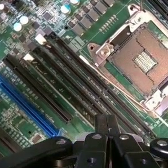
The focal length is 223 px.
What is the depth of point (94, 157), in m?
0.09
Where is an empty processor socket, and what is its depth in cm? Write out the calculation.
Pixel: (144, 58)
Opposite edges: (125, 41), (165, 81)
Span in pixels = sqrt((165 - 125)^2 + (81 - 41)^2) = 57 px
True span ≈ 5.7 cm
Depth = focal length * true span / span in pixels = 223 * 5.7 / 57 = 22.3 cm
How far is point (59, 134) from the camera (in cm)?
21.7
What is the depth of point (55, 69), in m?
0.22
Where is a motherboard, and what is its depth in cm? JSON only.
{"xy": [76, 16], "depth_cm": 22.1}
